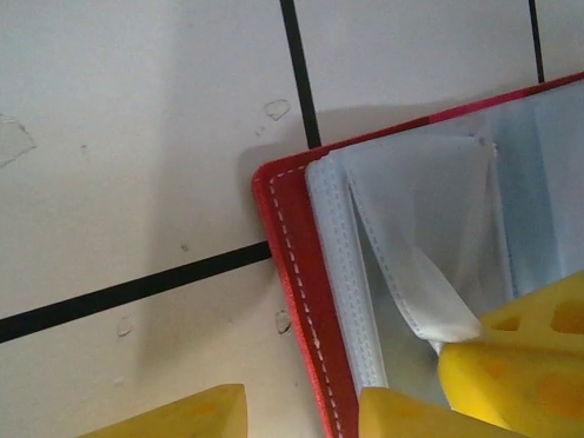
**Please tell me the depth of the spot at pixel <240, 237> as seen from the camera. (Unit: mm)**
Roughly 101 mm from the viewpoint.

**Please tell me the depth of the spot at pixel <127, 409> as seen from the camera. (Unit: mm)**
Roughly 88 mm from the viewpoint.

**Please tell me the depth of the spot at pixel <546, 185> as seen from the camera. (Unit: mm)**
Roughly 152 mm from the viewpoint.

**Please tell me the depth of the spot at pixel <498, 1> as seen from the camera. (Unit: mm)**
Roughly 149 mm from the viewpoint.

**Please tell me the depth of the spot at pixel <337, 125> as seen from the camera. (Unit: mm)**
Roughly 115 mm from the viewpoint.

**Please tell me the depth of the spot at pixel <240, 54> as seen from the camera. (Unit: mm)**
Roughly 101 mm from the viewpoint.

